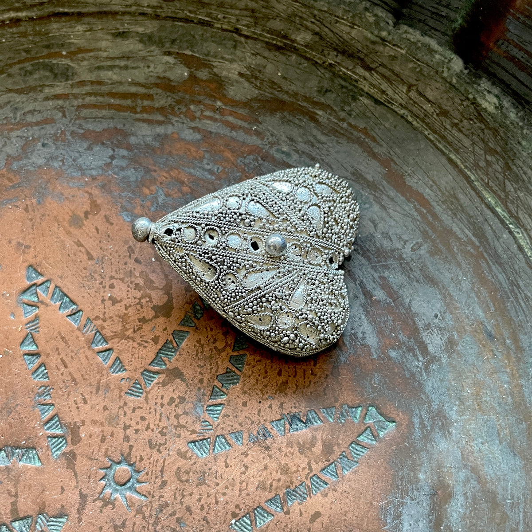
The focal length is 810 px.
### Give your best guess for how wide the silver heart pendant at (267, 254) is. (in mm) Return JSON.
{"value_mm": 53}

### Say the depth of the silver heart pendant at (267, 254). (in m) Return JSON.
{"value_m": 0.198}

